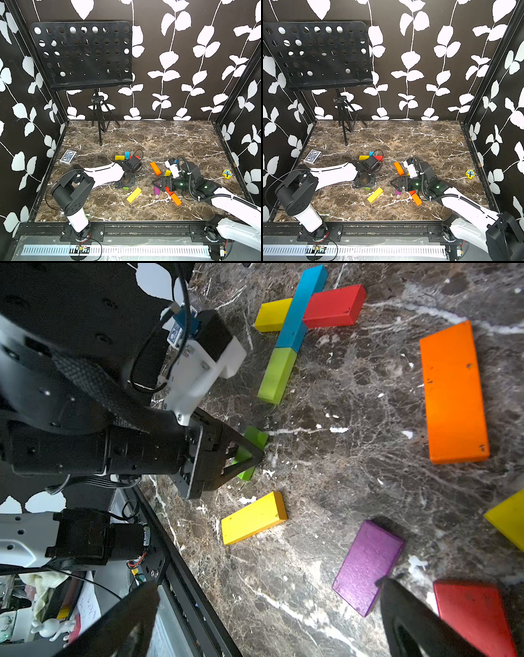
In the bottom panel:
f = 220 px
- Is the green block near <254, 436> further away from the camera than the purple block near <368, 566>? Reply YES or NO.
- YES
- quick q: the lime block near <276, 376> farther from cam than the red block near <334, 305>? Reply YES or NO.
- YES
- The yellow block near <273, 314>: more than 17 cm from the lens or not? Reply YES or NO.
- YES
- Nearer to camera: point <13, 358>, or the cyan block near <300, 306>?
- point <13, 358>
